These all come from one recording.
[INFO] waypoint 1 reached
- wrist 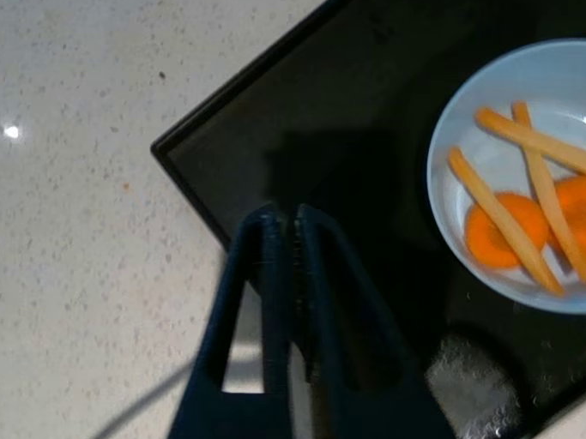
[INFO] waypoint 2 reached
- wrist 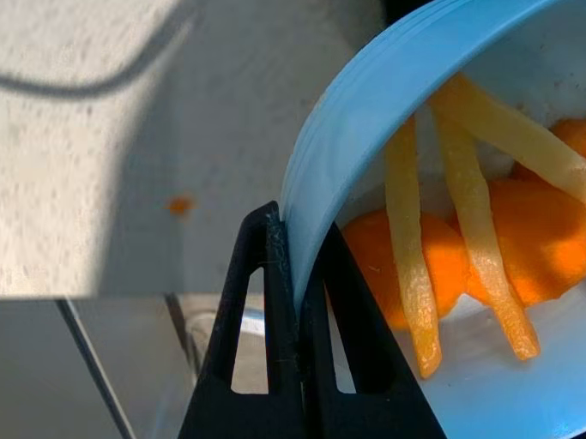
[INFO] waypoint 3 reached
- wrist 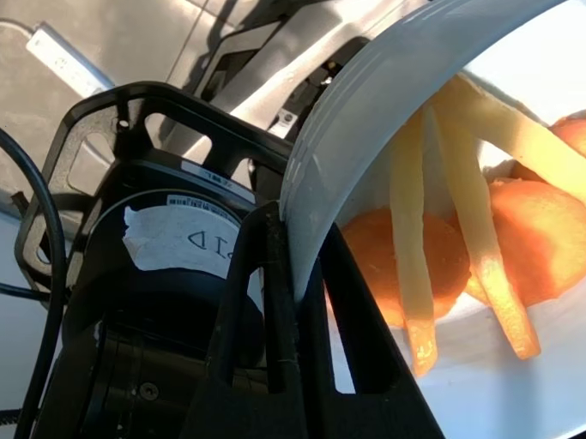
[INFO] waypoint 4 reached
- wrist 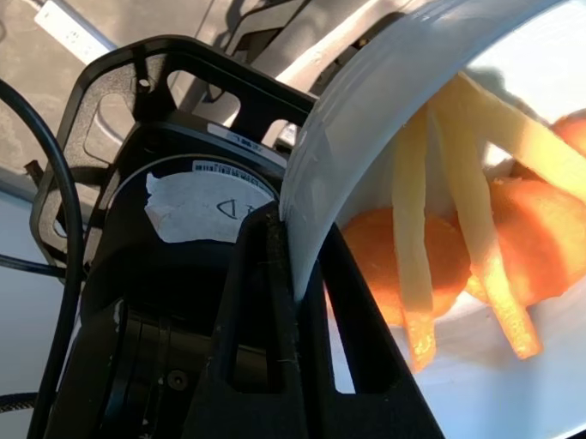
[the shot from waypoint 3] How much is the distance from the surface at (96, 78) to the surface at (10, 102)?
22.4 centimetres
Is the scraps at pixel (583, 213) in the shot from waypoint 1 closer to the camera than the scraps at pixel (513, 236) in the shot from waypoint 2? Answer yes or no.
no
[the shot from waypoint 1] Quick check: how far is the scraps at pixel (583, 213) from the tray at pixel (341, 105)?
14.0 centimetres
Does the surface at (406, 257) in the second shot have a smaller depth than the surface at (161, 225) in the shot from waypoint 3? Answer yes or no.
yes
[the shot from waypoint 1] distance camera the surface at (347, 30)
34.6 centimetres
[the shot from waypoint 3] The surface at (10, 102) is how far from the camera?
118.1 centimetres
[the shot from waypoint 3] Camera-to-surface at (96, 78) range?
112.5 centimetres
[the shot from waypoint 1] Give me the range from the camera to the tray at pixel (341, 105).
33.9 centimetres
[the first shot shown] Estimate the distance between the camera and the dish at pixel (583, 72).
28.5 centimetres
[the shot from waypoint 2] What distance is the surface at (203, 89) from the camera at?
22.8 centimetres
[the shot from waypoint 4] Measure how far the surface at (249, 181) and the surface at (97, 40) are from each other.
93.1 centimetres
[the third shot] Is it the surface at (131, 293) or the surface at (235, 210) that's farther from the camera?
the surface at (235, 210)
